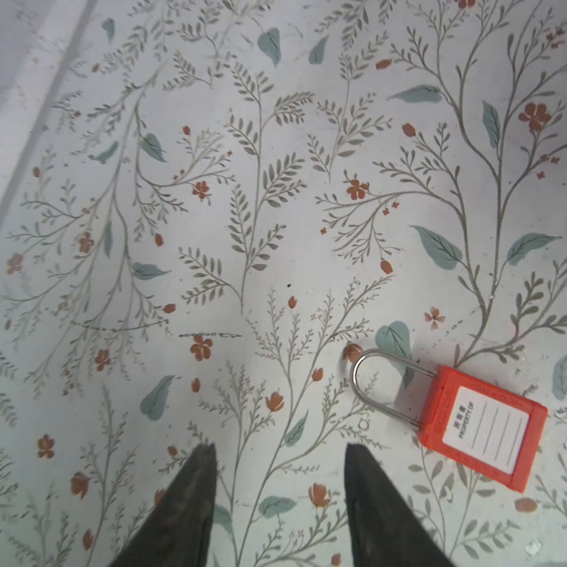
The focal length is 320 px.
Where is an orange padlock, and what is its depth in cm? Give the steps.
Pixel: (481, 426)
Edge pixels: (429, 448), (461, 372)
Size in the image = √((461 − 429)² + (448 − 372)²) = 82 px
Actual size ≈ 3.8 cm
Distance = focal length × actual size ÷ size in the image = 320 × 3.8 ÷ 82 = 14.8 cm
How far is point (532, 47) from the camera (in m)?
0.19
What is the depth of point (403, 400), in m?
0.18
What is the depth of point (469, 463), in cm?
14.8
